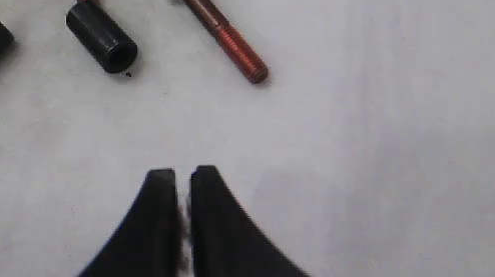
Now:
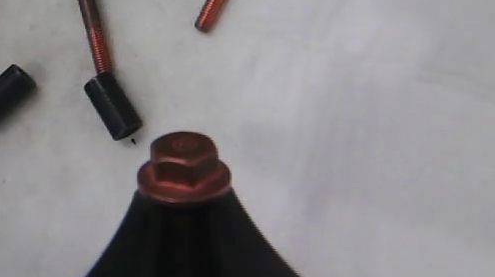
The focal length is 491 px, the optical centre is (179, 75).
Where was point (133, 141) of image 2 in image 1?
[129, 75]
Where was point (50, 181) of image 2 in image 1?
[29, 137]
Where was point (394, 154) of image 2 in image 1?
[461, 29]
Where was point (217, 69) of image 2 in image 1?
out of view
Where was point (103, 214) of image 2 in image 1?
[96, 163]
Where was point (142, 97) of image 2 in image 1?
[137, 30]
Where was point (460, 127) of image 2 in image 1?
out of view
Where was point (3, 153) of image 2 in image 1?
out of view
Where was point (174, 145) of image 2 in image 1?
on the gripper
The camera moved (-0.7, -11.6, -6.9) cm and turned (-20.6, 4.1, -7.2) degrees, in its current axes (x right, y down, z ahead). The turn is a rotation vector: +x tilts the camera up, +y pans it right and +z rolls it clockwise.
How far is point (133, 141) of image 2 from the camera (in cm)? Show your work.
Same point in image 1: (129, 75)
Lens distortion: small
With the camera's turn undone = (129, 75) rotated by (20.6, -4.1, 7.2) degrees = (100, -120)
Shift in y = -120 − 141 = -261 px
Pixels from centre = -120 − 75 = -195 px
Depth = (focal length × move down − pixels from centre × move ahead) / shift = (491 × (-11.6) − (-195) × (-6.9)) / (-261) = (-5695.6 − 1345.5) / (-261) = -7041.1 / (-261) = 27.0 cm
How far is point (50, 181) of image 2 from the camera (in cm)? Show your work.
Same point in image 1: (29, 137)
Lens distortion: small
With the camera's turn undone = (29, 137) rotated by (20.6, -4.1, 7.2) degrees = (-11, -65)
Shift in y = -65 − 181 = -246 px
Pixels from centre = -65 − 75 = -140 px
Depth = (focal length × move down − pixels from centre × move ahead) / shift = (491 × (-11.6) − (-140) × (-6.9)) / (-246) = (-5695.6 − 966) / (-246) = -6661.6 / (-246) = 27.1 cm
